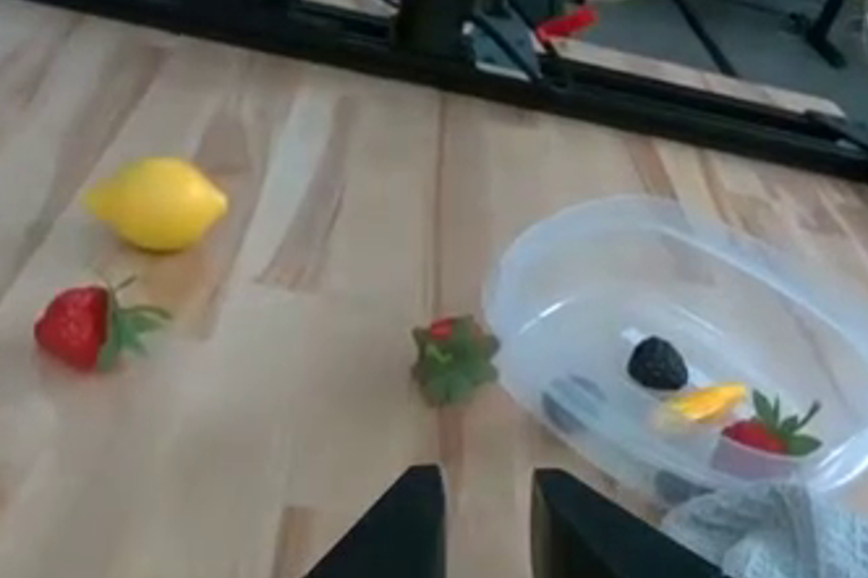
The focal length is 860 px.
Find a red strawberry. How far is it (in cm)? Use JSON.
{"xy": [84, 330], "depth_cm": 31.8}
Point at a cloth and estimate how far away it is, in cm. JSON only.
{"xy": [788, 542], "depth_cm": 26.4}
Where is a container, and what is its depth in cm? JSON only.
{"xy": [626, 270], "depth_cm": 44.5}
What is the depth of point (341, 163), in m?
0.50
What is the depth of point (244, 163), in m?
0.48
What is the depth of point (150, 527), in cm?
28.2
